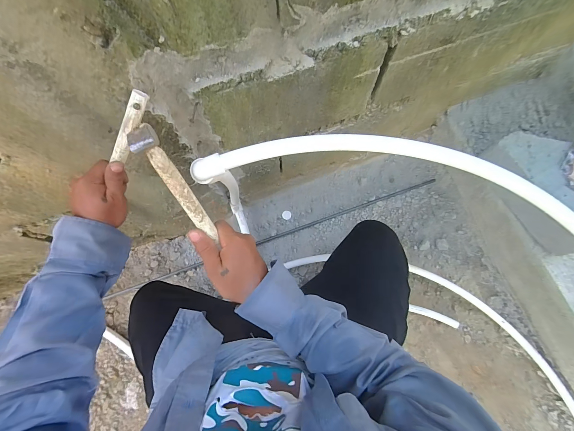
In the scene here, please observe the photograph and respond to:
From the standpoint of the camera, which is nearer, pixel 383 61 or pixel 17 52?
pixel 17 52

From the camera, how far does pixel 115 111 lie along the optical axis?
0.38 meters

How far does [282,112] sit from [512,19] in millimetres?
454

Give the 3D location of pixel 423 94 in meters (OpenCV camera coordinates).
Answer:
(0.327, -0.291, 0.642)

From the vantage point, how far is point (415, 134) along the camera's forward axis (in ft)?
2.76

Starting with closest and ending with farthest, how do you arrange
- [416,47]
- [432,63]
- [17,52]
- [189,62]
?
[17,52]
[189,62]
[416,47]
[432,63]

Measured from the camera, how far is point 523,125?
708 mm

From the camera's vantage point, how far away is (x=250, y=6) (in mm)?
329

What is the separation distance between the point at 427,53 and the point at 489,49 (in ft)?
0.54

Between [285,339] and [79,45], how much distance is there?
0.43 m

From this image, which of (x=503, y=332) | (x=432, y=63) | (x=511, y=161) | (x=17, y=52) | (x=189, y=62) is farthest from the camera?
(x=503, y=332)

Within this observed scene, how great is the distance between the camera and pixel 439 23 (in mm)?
449

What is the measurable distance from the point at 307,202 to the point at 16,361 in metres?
0.73

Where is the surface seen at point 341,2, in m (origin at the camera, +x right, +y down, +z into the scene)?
(0.073, -0.286, 0.360)

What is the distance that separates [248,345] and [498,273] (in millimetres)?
732

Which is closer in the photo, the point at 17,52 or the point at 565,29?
the point at 17,52

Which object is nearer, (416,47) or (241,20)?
(241,20)

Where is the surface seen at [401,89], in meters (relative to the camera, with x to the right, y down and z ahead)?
(0.255, -0.279, 0.594)

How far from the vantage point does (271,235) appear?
880 mm

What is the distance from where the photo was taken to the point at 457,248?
806mm

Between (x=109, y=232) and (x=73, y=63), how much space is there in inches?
9.07

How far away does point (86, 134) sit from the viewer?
0.41 meters

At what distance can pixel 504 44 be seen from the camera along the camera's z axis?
55.1 centimetres
